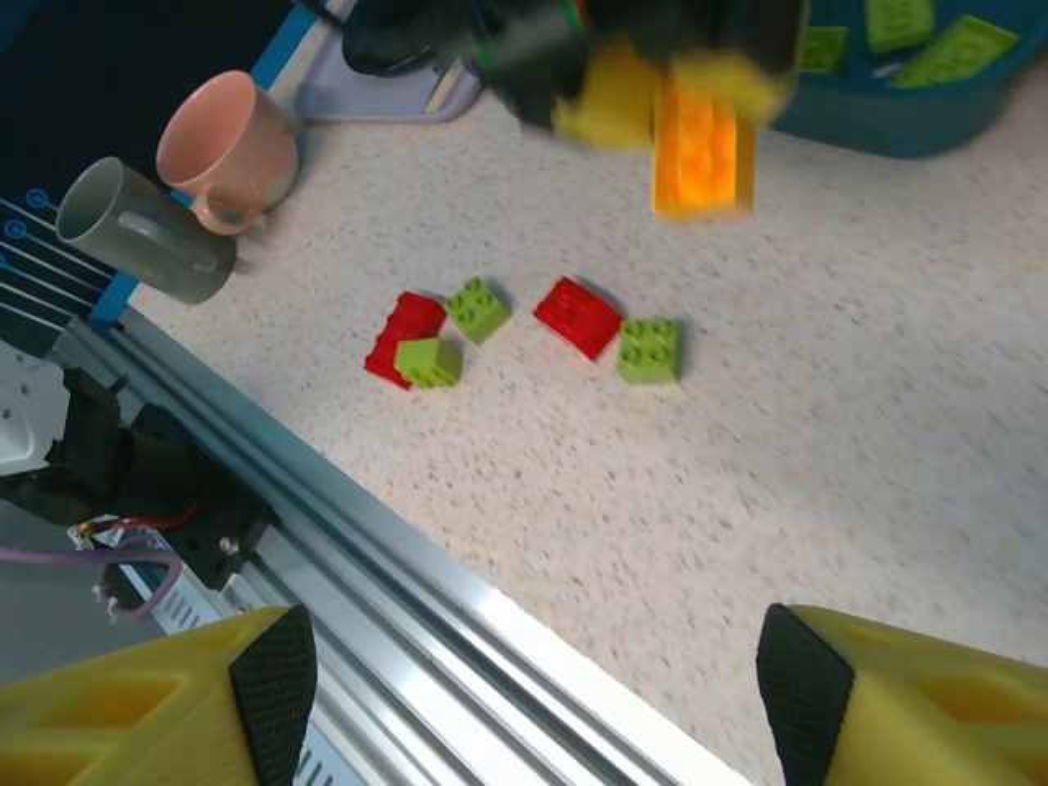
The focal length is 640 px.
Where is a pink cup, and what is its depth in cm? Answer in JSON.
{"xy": [223, 162], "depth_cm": 51.5}
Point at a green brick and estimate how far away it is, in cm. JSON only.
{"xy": [649, 347], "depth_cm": 35.7}
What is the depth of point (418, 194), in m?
0.51
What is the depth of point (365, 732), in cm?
37.4
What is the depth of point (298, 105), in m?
0.62
